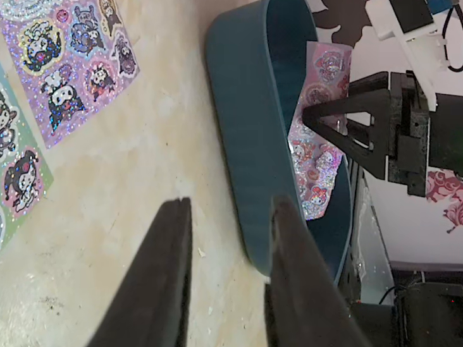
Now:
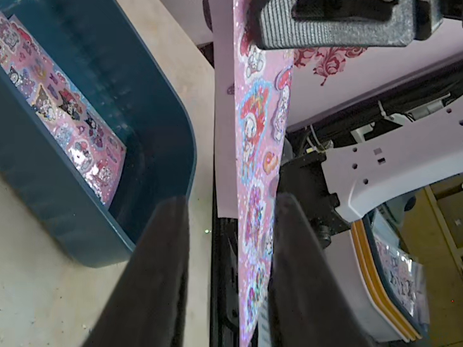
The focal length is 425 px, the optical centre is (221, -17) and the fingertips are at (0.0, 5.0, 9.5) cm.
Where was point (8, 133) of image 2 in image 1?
[249, 115]
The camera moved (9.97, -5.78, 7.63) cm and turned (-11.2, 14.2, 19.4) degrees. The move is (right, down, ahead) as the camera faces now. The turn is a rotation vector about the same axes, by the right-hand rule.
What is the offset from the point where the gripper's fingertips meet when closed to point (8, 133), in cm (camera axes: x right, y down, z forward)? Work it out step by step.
In image 1: (249, 115)
Lens distortion: small
With the camera's turn undone = (249, 115) rotated by (11.2, -14.2, -19.4) degrees = (173, 31)
Parallax in x = 173 - 8 = 165 px
Pixels from centre = 173 - 221 = -48 px
Depth = (focal length * move right - pixels from centre * move ahead) / parallax = (425 * 9.97 - (-48) * 7.63) / 165 = (4237.25 - (-366.24)) / 165 = 4603.49 / 165 = 27.9 cm
Right of the camera ≈ -14.0 cm
Down from the camera ≈ 9.3 cm
From the fingertips = (right, down, depth) - fingertips = (-14.0, 9.3, 27.9) - (0.0, 5.0, 9.5) = (-14.0, 4.3, 18.4) cm
Between the fingers? no
